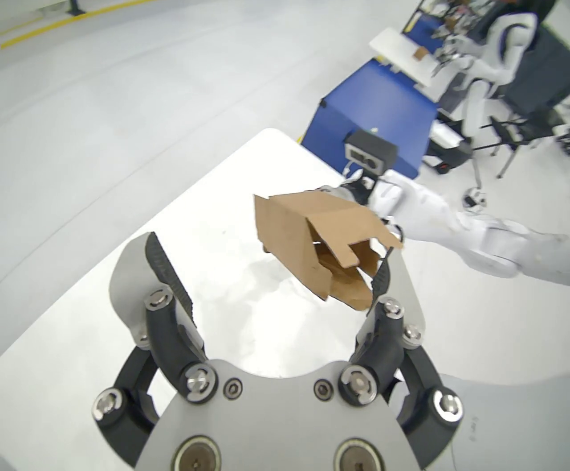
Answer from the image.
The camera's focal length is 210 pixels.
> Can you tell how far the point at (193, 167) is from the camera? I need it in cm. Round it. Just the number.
142
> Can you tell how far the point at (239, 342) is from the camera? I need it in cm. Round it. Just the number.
45
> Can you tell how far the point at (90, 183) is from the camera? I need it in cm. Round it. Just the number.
118
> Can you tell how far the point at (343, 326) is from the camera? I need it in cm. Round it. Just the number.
52
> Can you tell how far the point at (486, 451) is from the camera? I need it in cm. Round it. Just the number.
27
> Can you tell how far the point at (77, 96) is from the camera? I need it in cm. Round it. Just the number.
139
